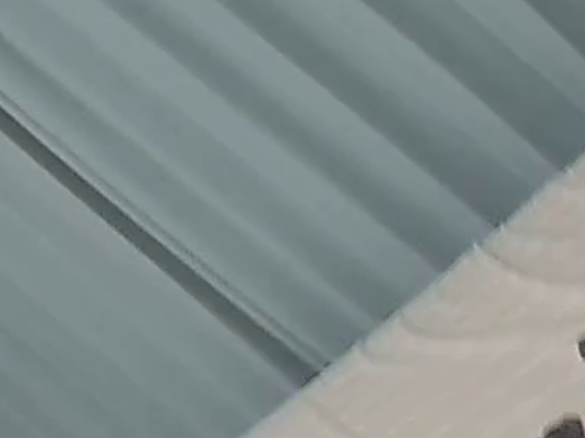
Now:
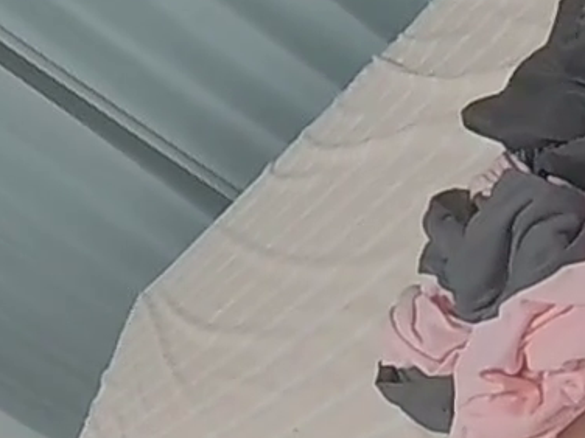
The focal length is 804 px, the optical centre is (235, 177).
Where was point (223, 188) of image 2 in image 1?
[310, 359]
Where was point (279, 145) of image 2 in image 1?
[371, 322]
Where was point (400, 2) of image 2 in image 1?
[503, 187]
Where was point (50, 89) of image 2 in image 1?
[145, 243]
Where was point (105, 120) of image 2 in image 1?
[196, 279]
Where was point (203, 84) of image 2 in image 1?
[298, 254]
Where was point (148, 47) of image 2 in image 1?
[247, 213]
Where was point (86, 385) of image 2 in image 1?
out of view
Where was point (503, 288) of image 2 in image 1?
out of view
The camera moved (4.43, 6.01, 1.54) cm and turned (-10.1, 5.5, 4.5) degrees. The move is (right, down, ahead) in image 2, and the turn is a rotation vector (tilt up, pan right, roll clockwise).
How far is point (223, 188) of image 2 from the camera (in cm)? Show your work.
Same point in image 1: (310, 359)
Lens distortion: small
Without the rotation = (310, 359) rotated by (10.1, -5.5, -4.5) degrees = (240, 211)
Disparity in y = 211 - 188 = 23 px
Pixels from centre = 211 - 177 = 34 px
Depth = (focal length · move down - pixels from centre · move ahead) / disparity = (804 · 6.01 - 34 · 1.54) / 23 = (4832.04 - 52.36) / 23 = 4779.68 / 23 = 207.8 cm
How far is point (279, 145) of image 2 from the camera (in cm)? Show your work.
Same point in image 1: (371, 322)
Lens distortion: small
Without the rotation = (371, 322) rotated by (10.1, -5.5, -4.5) degrees = (296, 170)
Disparity in y = 170 - 145 = 25 px
Pixels from centre = 170 - 177 = -7 px
Depth = (focal length · move down - pixels from centre · move ahead) / disparity = (804 · 6.01 - (-7) · 1.54) / 25 = (4832.04 - (-10.78)) / 25 = 4842.82 / 25 = 193.7 cm
